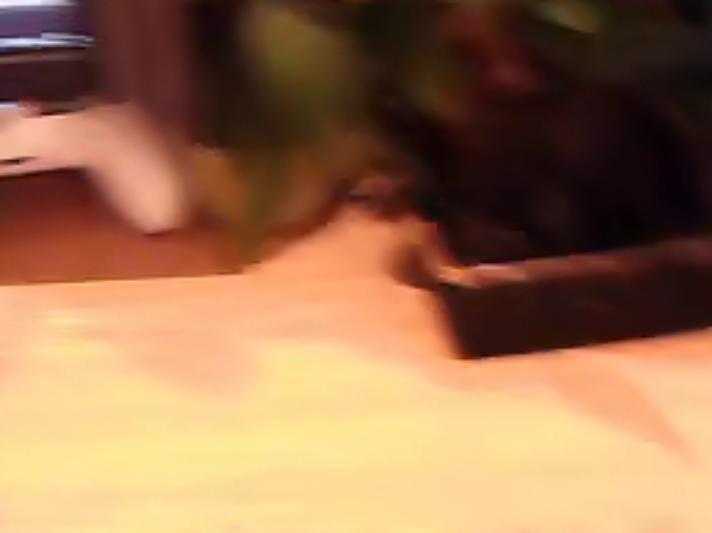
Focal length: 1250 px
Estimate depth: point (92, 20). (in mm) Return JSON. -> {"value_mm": 447}
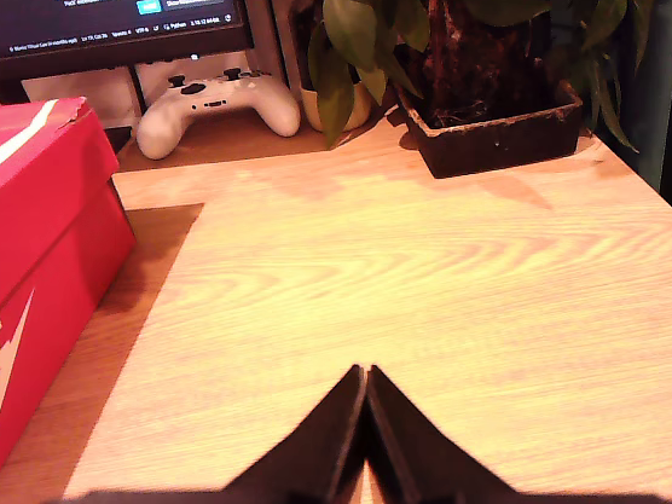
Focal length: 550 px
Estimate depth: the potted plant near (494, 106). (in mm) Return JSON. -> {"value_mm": 487}
